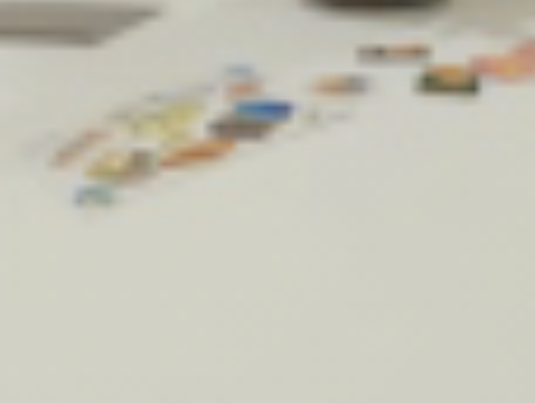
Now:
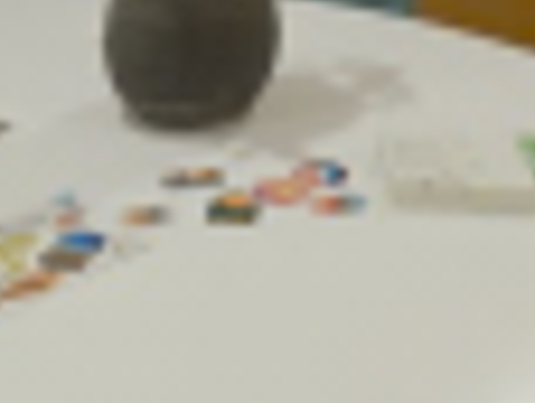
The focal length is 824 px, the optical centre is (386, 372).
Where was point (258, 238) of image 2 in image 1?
[482, 112]
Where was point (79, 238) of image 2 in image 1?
[259, 106]
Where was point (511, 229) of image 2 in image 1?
out of view
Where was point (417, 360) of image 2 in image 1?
out of view
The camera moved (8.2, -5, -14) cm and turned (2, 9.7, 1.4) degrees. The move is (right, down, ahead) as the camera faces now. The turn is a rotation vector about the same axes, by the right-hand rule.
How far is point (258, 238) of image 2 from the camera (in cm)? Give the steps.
In image 1: (482, 112)
Lens distortion: too large to triangulate
Estimated depth ≈ 72.0 cm
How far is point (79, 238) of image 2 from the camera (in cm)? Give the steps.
In image 1: (259, 106)
Lens distortion: too large to triangulate
Estimated depth ≈ 70.4 cm
